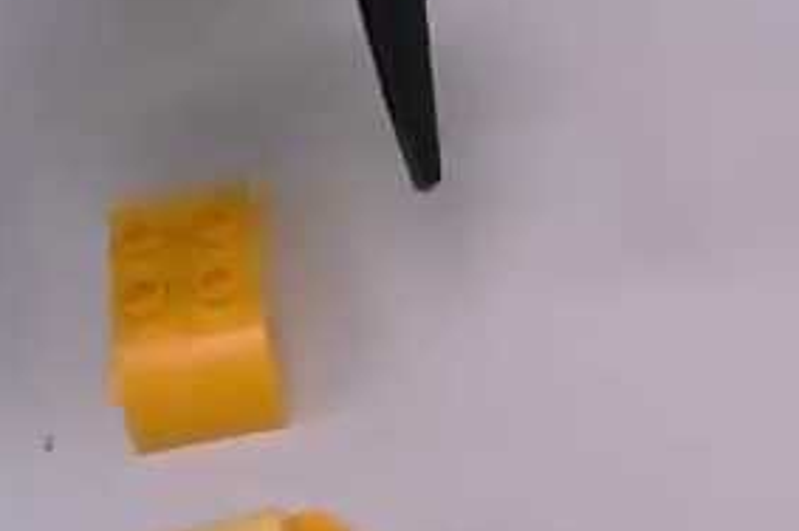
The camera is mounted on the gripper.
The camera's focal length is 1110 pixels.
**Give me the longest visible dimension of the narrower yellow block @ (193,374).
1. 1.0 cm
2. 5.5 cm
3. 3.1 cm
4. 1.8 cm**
2.

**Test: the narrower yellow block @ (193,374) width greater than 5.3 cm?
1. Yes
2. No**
2.

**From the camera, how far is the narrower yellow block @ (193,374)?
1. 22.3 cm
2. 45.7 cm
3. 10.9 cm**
1.

